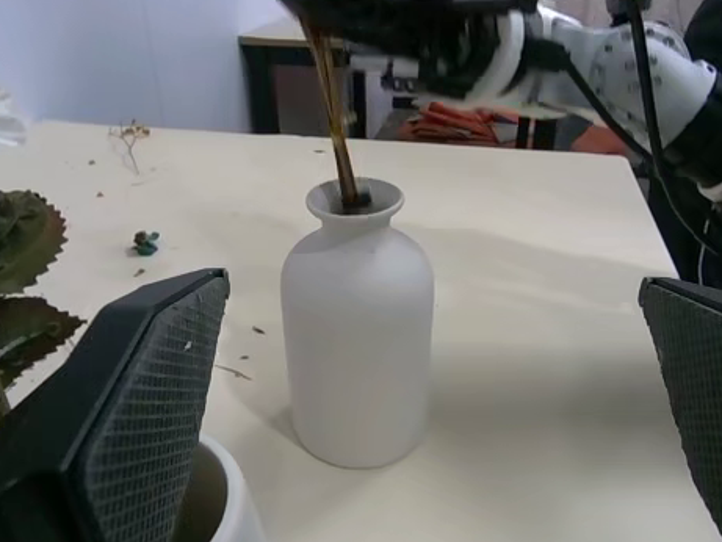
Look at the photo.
Prompt: For this image, determine the depth of the spot at (545, 476). I need it in cm.
Response: 33.1

Prompt: How far is the spot at (138, 375) from where the picture was taken? I need it in cm.
Response: 6.9

Prompt: Could you check which is nearer to the camera, the spot at (232, 359) or the spot at (135, 497)?
Response: spot at (135, 497)

Prompt: Does the camera see the spot at (295, 284) from a shorter distance than the spot at (105, 483)? Yes or no?
Response: No.

Prompt: Give me the depth of the spot at (711, 342). I need it in cm.
Response: 8.0

Prompt: Roughly how far is the spot at (545, 476) from the spot at (711, 342) in the actual scene? I need it in cm.
Response: 27.7

